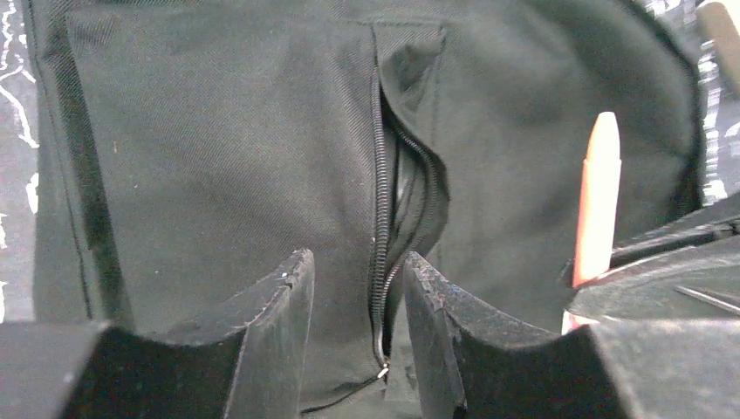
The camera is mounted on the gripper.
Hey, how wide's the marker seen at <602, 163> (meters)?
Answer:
~0.012 meters
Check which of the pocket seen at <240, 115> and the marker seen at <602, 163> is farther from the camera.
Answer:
the pocket
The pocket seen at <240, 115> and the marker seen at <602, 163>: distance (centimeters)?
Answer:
~17.1 centimeters
